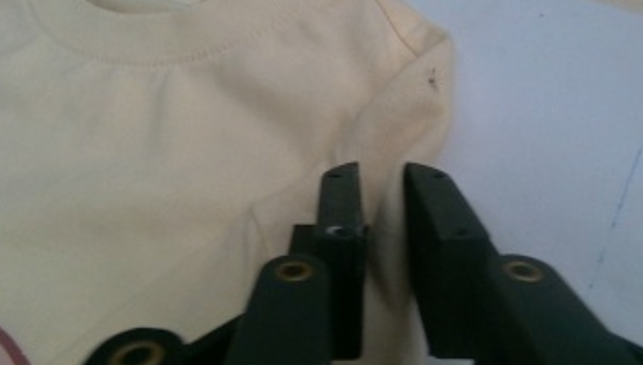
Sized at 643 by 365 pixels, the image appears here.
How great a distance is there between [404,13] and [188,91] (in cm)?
7.3

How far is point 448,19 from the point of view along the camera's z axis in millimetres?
144

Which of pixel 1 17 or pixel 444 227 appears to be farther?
pixel 1 17

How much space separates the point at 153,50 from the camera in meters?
0.150

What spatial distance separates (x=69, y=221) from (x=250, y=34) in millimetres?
76

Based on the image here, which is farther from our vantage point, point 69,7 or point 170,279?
point 69,7

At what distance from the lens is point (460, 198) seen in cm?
8.3

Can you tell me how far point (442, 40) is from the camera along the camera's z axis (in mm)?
138

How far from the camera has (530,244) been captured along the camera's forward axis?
0.344 feet

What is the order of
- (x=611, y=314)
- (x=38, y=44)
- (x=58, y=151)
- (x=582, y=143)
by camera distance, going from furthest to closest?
(x=38, y=44) → (x=58, y=151) → (x=582, y=143) → (x=611, y=314)

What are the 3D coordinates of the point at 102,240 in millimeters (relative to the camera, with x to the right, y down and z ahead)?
(-58, 15, 121)

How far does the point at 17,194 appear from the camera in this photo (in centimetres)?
13.3

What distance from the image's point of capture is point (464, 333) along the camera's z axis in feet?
0.243

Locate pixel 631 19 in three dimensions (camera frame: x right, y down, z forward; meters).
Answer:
(0.098, -0.051, 0.135)

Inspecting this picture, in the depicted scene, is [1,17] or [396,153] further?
[1,17]

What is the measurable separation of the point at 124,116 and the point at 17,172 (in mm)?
35

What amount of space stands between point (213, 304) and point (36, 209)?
7.2 cm

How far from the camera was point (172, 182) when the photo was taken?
0.413 feet

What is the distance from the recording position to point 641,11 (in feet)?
0.481

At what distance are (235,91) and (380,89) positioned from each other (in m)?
0.046

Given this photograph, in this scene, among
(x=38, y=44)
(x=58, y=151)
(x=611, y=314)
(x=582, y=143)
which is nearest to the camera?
(x=611, y=314)

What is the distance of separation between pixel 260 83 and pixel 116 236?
0.192ft

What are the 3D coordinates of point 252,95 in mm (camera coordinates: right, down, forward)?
(-20, -26, 134)
